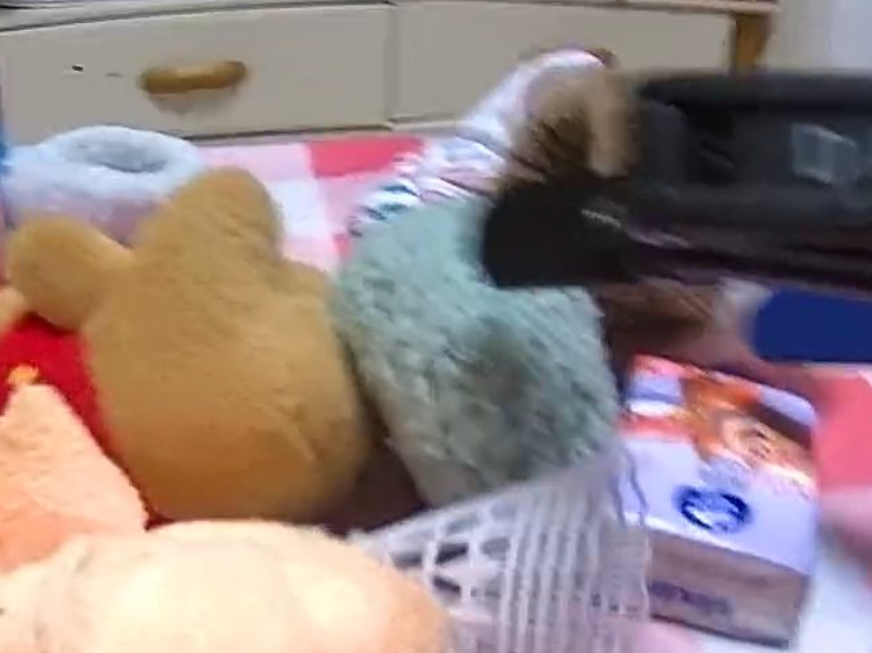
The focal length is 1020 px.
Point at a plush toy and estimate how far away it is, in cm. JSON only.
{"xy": [227, 401], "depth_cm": 18.6}
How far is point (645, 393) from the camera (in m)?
0.229
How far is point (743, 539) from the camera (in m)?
0.192
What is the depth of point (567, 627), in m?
0.165
